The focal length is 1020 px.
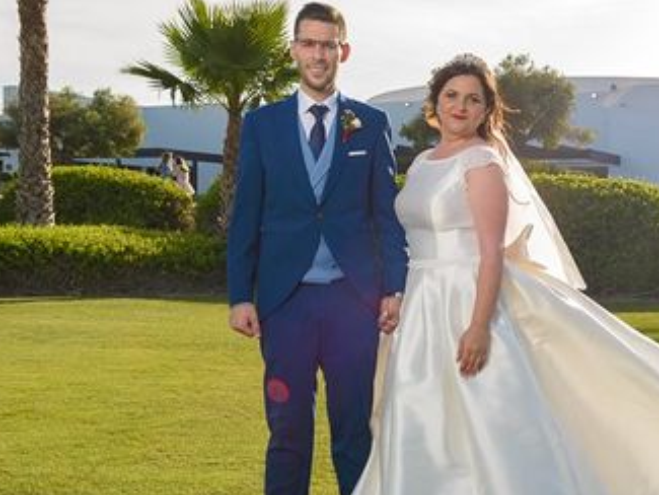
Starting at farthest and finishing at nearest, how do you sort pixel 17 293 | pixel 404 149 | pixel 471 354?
1. pixel 404 149
2. pixel 17 293
3. pixel 471 354

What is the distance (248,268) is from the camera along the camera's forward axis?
4088 millimetres

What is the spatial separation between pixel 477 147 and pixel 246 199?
93cm

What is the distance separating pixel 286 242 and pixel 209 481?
6.25 feet

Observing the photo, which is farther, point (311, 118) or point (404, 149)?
point (404, 149)

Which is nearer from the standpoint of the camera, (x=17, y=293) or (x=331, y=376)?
(x=331, y=376)

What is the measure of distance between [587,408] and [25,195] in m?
15.5

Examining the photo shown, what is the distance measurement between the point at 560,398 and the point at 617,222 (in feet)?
45.0

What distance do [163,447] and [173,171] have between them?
58.7 ft

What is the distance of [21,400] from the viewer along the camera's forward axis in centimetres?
741

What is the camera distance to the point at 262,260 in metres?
4.04

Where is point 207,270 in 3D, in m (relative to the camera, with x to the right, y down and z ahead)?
(-2.01, 0.39, 17.28)

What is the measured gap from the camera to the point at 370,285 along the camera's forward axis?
13.1 ft

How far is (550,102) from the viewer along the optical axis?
3813 cm

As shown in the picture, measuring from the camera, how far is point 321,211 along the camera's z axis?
397 centimetres

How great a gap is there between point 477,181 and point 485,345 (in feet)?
2.01

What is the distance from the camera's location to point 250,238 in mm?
4069

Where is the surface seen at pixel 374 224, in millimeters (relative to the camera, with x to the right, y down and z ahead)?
(180, -93, 4068)

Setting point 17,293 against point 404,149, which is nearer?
point 17,293

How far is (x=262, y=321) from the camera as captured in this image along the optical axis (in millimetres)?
4026

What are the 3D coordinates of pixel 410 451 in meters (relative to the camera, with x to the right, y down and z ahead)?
(0.30, 0.75, 3.75)

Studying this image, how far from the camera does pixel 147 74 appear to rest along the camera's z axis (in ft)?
72.1

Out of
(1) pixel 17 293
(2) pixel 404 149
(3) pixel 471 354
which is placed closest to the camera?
(3) pixel 471 354
